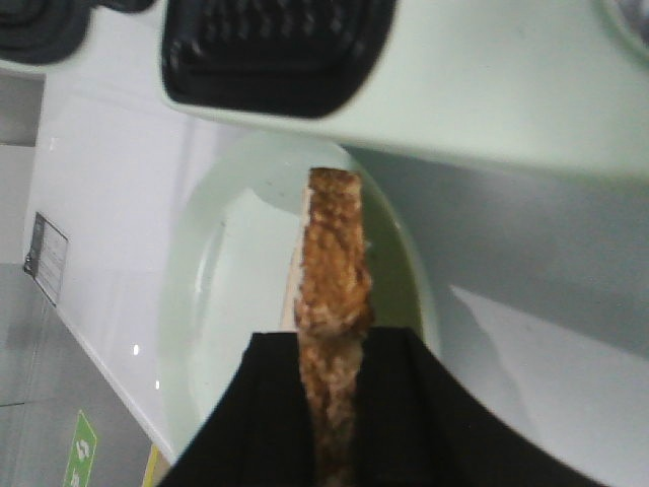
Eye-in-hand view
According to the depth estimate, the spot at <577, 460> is 14 cm from the camera.
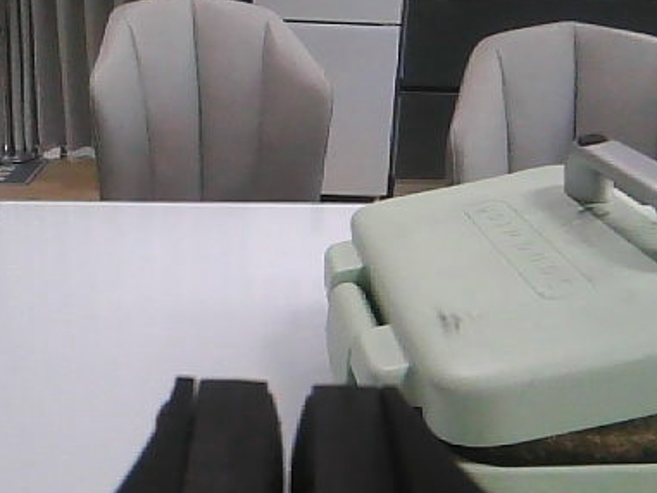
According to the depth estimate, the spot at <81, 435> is 48 cm from the camera.
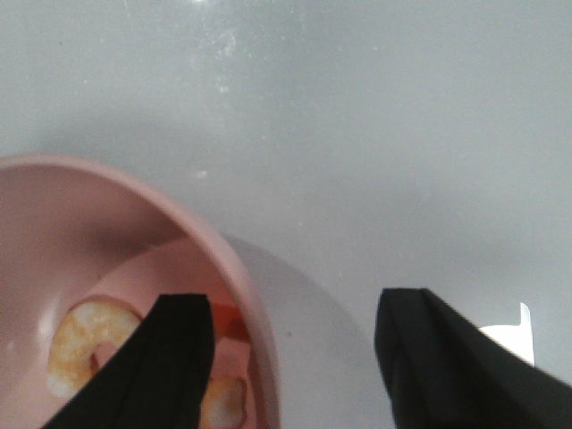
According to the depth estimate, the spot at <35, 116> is 19 cm from the camera.
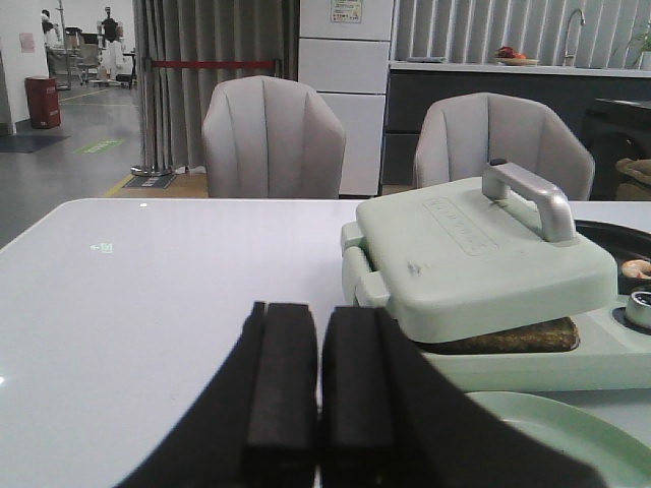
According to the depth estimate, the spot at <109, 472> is 33 cm from the camera.
